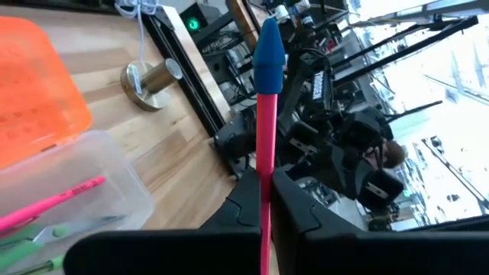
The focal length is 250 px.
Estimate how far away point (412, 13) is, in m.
2.83
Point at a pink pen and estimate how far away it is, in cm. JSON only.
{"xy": [31, 211], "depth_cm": 23.4}
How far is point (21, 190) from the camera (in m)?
0.25
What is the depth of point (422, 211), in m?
4.42
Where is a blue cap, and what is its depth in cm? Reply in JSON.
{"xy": [269, 56], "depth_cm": 8.5}
